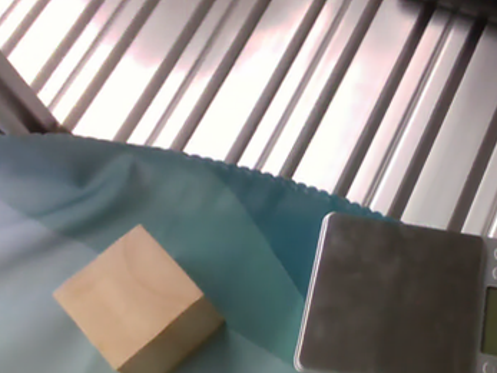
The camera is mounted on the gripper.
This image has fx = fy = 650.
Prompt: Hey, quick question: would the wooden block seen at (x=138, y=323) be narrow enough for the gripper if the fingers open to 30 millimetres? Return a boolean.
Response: False

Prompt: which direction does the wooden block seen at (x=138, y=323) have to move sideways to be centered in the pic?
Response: right

